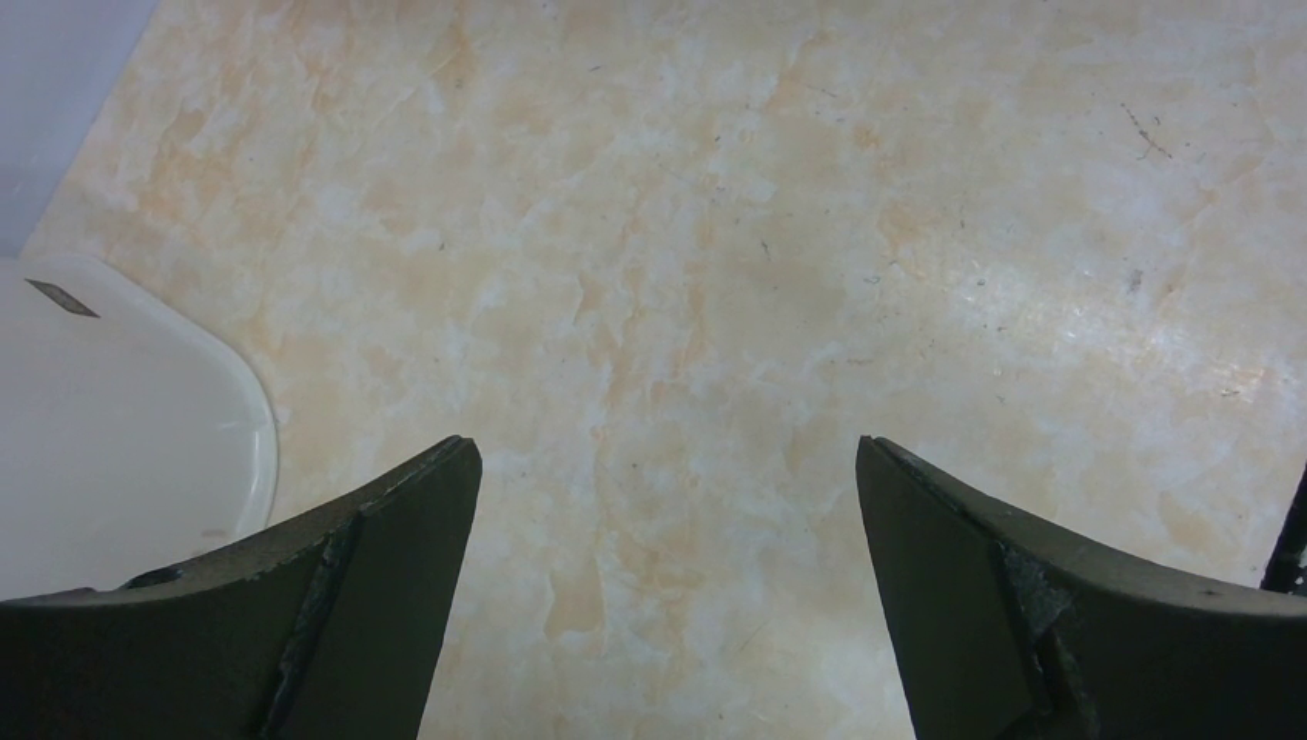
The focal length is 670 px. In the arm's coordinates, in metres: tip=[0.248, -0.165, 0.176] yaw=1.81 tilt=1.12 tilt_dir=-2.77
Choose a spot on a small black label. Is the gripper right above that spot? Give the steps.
Small black label: at (56, 293)
Going straight down, the gripper lands at: (764, 492)
Gap right in the image ≈ -0.373 m
Gap up in the image ≈ 0.109 m
Image right, in the arm's axes = (cos(yaw), sin(yaw)) = (cos(1.81), sin(1.81)) = (-0.237, 0.972)
Image up, in the arm's axes = (-sin(yaw), cos(yaw)) = (-0.972, -0.237)
Move = gap right * image right + gap up * image up = -0.373 * (-0.237, 0.972) + 0.109 * (-0.972, -0.237) = (-0.018, -0.388) m
Goal = tip + move = (0.248, -0.165) + (-0.018, -0.388) = (0.230, -0.553) m
Distance to move = sqrt((-0.018)^2 + (-0.388)^2) = 0.388 m
Lined up (within 0.02 m)? 0.388 >= 0.02, so no
